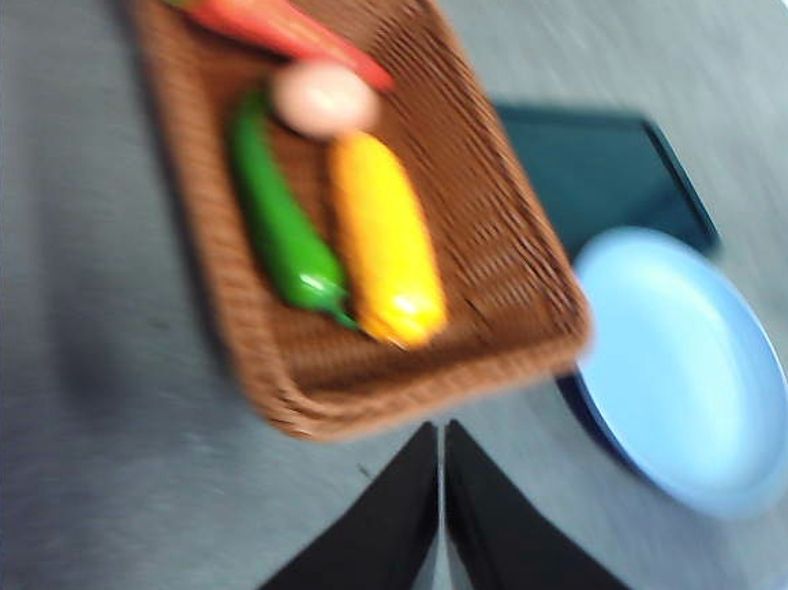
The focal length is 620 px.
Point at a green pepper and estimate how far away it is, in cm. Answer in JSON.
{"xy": [282, 220], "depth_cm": 31.1}
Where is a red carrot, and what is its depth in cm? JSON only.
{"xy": [273, 12], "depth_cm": 35.0}
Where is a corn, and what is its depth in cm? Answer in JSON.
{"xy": [387, 236], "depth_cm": 31.8}
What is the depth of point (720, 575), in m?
0.385
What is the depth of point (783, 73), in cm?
83.2
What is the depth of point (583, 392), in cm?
38.2
